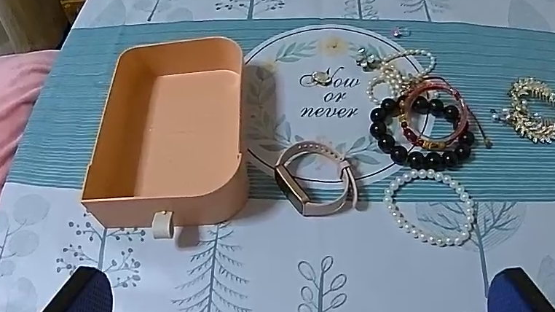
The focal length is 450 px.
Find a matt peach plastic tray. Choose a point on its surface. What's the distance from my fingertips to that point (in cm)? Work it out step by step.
Where the fingertips would meet: pixel (294, 262), depth: about 13.1 cm
Matt peach plastic tray: pixel (170, 133), depth: about 41.7 cm
Forward = object depth - fingertip depth = 41.7 - 13.1 = 28.6 cm
Right of the fingertips: about -11.9 cm
Down from the fingertips: about -4.6 cm
Total distance = sqrt(forward^2 + right^2 + down^2) = sqrt(28.6^2 + (-11.9)^2 + (-4.6)^2) = 31.3 cm
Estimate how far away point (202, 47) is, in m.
0.435
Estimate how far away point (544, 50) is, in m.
0.459
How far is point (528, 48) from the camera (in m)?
0.460
